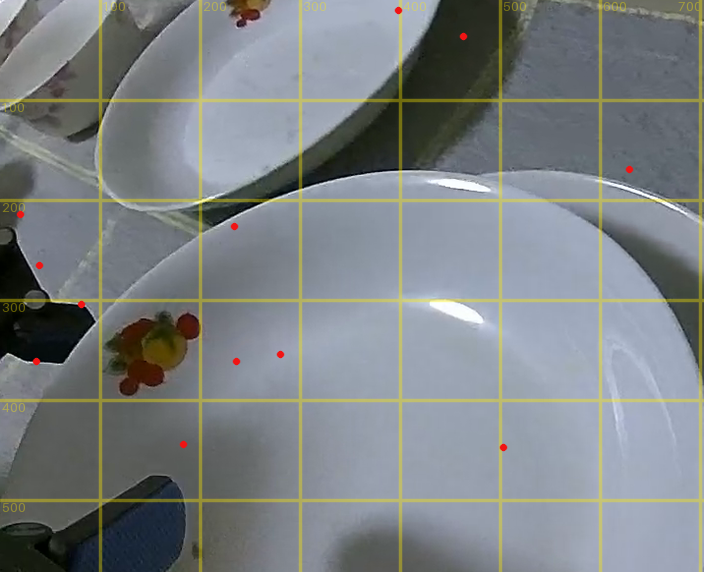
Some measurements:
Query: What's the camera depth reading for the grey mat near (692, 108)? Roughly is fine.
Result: 225 mm
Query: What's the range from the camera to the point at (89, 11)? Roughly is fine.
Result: 430 mm
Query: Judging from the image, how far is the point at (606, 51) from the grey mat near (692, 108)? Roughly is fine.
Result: 48 mm
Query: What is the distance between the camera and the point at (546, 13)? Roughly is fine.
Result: 286 mm
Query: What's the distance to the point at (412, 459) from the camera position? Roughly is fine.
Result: 160 mm
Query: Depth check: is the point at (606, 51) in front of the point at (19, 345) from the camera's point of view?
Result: no
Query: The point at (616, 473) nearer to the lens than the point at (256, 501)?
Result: yes
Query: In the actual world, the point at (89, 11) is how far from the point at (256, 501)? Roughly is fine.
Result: 375 mm
